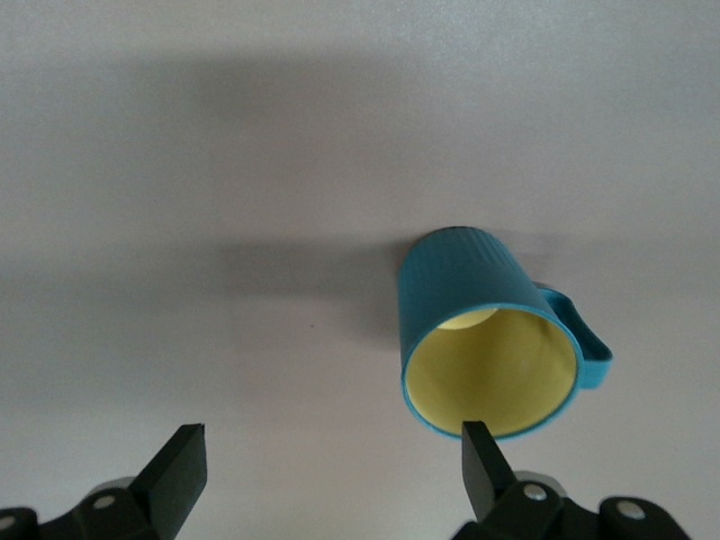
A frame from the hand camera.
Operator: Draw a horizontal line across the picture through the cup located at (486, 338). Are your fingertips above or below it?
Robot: Below
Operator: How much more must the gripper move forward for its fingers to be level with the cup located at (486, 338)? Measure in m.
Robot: 0.112 m
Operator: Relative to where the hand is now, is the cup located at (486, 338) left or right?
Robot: Right
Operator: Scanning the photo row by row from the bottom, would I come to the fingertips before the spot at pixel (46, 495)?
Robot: No
